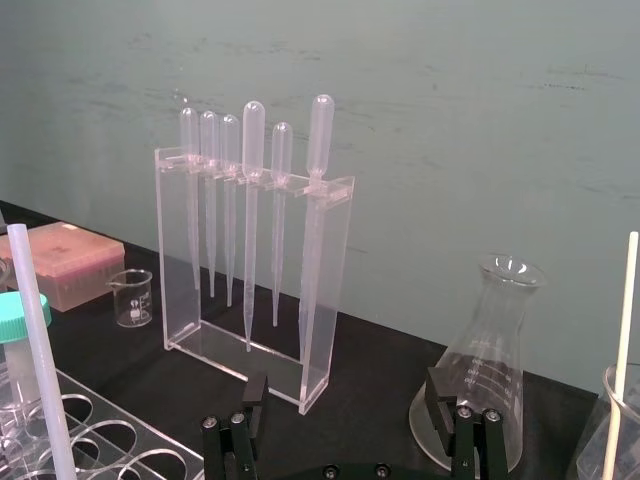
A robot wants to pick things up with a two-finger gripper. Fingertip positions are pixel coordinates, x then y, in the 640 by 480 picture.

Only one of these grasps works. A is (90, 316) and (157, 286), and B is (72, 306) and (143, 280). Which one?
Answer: A

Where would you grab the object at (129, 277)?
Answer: [[99, 307], [163, 297]]

